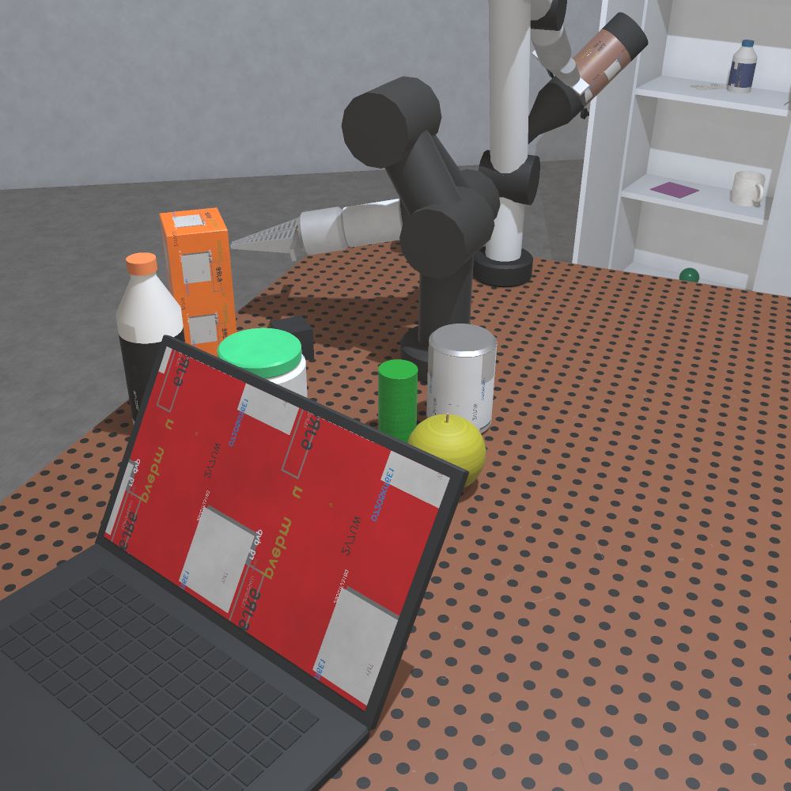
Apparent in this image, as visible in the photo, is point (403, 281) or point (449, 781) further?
point (403, 281)

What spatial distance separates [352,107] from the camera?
1.016 m

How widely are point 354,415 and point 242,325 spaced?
0.918 ft

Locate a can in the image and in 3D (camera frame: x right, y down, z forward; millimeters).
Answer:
(462, 373), at (71, -23, 986)

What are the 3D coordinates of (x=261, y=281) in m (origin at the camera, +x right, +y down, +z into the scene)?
(-0.417, -0.353, 2.884)

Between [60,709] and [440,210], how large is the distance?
2.067 ft

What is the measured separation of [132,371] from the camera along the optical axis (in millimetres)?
987

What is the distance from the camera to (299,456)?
0.743 m

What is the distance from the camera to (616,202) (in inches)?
107.37

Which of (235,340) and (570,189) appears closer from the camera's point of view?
(235,340)

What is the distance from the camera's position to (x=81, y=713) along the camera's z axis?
690mm

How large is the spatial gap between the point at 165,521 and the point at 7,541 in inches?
7.06

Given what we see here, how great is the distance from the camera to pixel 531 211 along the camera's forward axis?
11.313 feet

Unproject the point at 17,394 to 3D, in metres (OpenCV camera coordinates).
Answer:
(-0.935, -0.003, 2.295)

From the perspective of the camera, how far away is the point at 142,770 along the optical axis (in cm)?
64.8

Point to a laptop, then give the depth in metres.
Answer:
(225, 596), 0.768 metres

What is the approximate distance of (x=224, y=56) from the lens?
3.517 meters

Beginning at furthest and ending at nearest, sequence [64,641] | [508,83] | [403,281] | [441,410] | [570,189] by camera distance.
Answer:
[570,189] > [403,281] > [508,83] > [441,410] > [64,641]

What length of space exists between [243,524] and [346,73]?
10.435 feet
